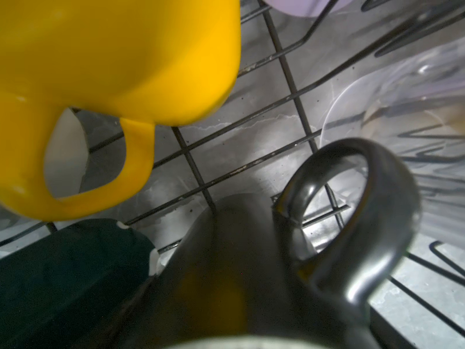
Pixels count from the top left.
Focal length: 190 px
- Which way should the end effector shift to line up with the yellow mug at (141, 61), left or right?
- Left
